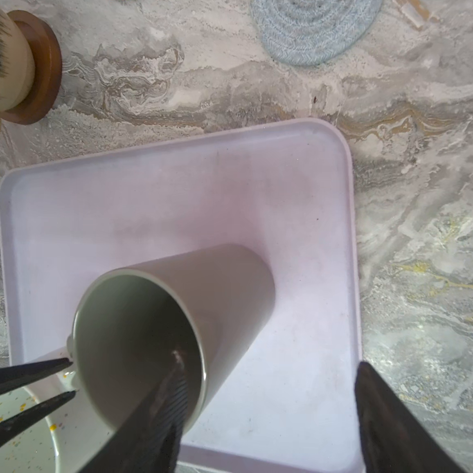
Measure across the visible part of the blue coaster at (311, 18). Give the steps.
Actual size ~ 8.8 cm
Opposite edges: (255, 23), (370, 23)
Size in the image = 370 - 255 = 115 px
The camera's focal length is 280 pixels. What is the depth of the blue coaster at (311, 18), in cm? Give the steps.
Depth = focal length * actual size / size in the image = 280 * 8.8 / 115 = 21.4 cm
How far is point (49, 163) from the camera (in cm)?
28.3
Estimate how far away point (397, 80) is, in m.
0.199
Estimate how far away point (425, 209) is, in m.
0.197
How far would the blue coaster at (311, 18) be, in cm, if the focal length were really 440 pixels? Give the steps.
Depth = focal length * actual size / size in the image = 440 * 8.8 / 115 = 33.7 cm
